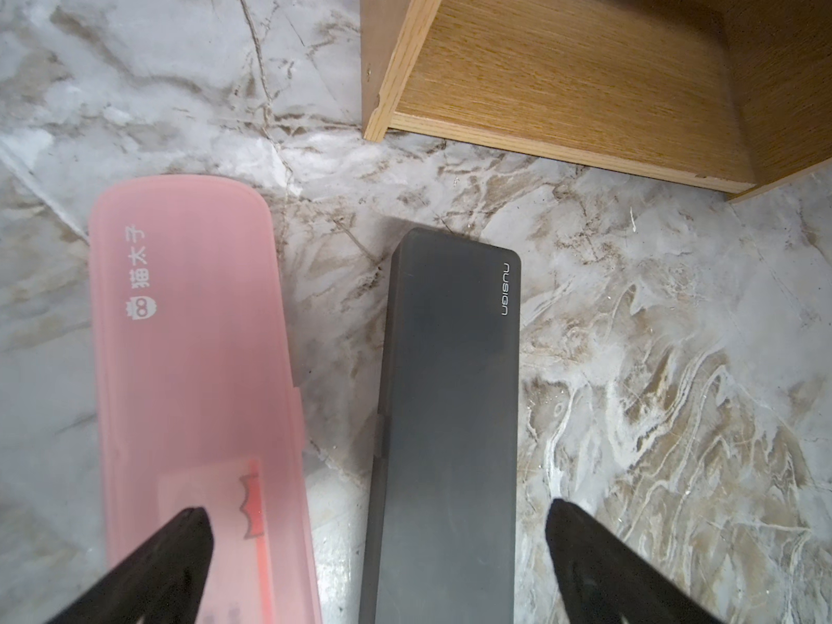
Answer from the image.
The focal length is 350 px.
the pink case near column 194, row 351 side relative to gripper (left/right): left
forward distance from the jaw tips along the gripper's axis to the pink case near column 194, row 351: 0.063 metres
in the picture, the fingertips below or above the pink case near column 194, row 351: below
